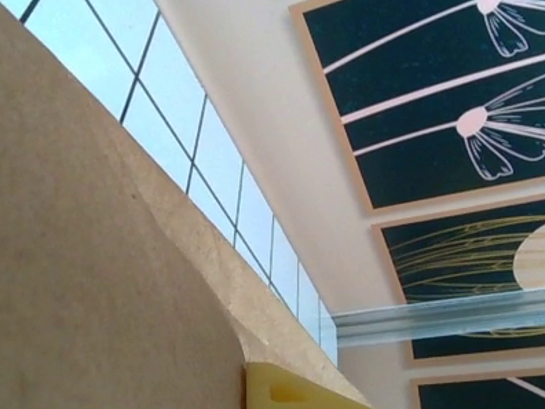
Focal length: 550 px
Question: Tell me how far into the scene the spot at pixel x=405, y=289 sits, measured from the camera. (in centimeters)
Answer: around 88.8 centimeters

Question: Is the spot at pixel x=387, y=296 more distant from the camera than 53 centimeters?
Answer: yes

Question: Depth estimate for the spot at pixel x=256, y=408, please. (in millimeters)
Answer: around 76 millimeters

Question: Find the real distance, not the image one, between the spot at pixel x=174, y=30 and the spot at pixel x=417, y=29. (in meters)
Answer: around 0.236 meters

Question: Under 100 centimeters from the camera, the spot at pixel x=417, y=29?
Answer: yes

